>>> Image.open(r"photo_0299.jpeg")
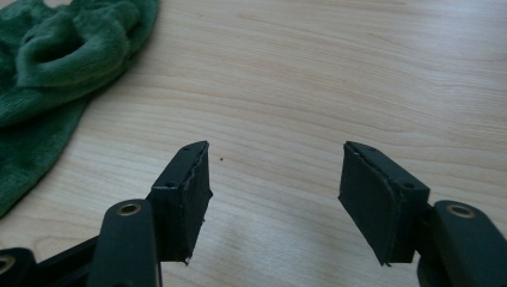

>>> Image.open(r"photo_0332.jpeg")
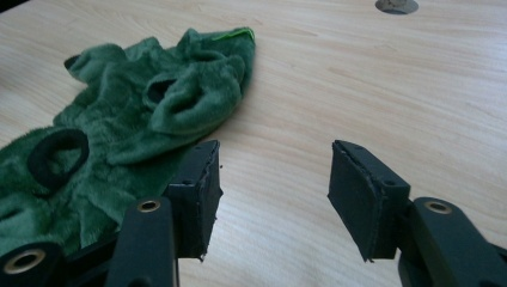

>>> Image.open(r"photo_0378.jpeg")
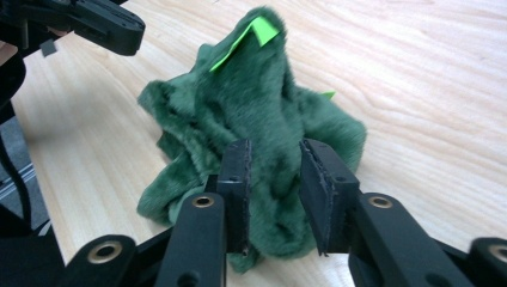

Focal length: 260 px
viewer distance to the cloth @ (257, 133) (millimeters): 131
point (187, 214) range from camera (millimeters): 65
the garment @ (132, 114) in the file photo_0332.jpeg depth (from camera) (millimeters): 209
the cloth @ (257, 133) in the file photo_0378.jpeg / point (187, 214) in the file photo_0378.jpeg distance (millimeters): 72
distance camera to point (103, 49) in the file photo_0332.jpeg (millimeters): 246
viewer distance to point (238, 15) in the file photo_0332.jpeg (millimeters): 340
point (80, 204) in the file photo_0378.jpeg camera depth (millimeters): 214
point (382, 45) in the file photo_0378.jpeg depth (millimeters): 250
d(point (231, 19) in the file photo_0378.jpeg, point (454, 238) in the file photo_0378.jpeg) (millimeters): 323
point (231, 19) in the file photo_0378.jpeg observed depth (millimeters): 340
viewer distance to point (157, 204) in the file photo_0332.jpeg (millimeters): 68
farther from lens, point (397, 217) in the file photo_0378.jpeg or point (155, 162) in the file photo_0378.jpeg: point (155, 162) in the file photo_0378.jpeg
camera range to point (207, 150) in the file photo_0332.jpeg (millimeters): 94
